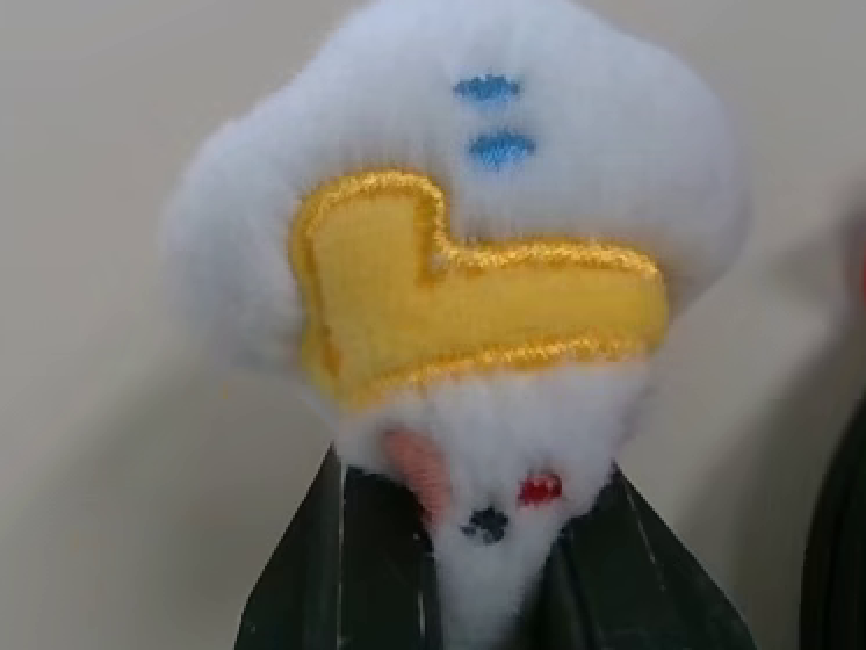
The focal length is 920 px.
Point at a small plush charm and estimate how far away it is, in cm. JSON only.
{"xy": [456, 244], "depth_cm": 7.4}
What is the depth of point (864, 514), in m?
0.119
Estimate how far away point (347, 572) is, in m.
0.065
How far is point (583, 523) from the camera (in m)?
0.071
